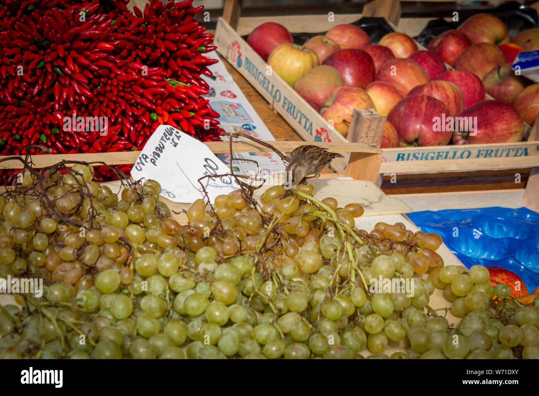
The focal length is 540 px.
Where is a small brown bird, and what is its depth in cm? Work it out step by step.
Position in the image: (309, 161)
Edges: (287, 170), (337, 153)
Size in the image = √((337 − 287)² + (170 − 153)²) = 53 px
Real size ≈ 7.2 cm
Depth = focal length × real size / size in the image = 540 × 7.2 / 53 = 73.4 cm
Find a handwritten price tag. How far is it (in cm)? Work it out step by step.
Position in the image: (181, 167)
Edges: (143, 148), (233, 189)
Size in the image = √((233 − 143)² + (189 − 148)²) = 99 px
Real size ≈ 15.5 cm
Depth = focal length × real size / size in the image = 540 × 15.5 / 99 = 84.5 cm
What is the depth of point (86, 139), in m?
0.900
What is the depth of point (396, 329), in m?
0.620
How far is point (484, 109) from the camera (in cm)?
113.1
